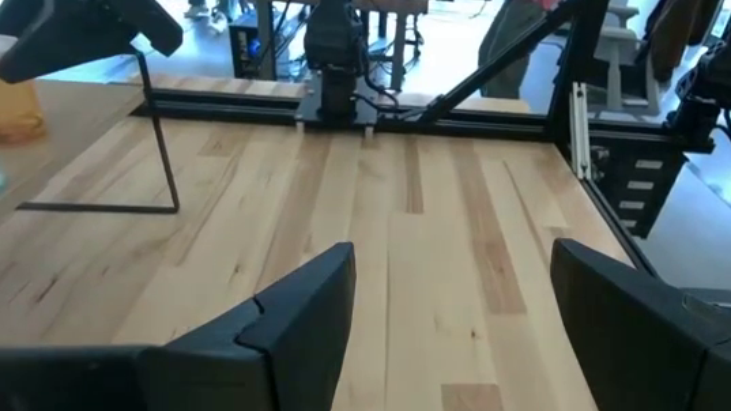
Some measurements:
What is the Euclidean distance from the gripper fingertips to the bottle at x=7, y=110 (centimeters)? 34.0 cm
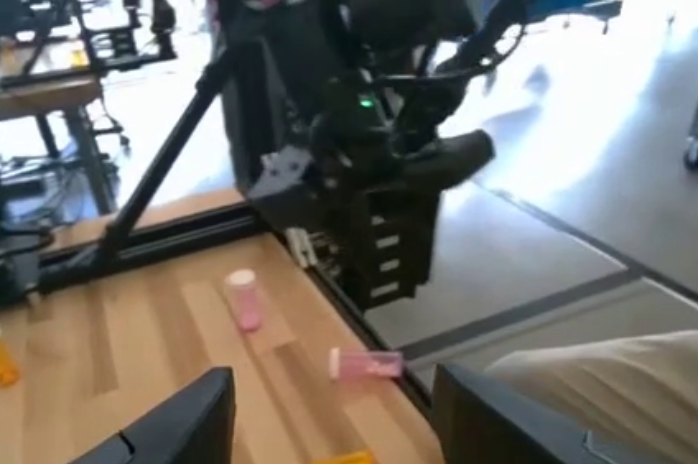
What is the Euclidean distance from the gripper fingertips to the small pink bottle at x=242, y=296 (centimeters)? 43.4 cm
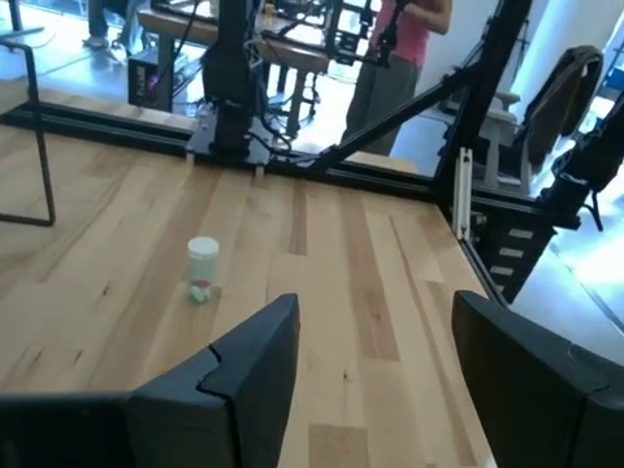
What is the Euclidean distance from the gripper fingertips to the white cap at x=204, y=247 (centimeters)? 29.8 cm
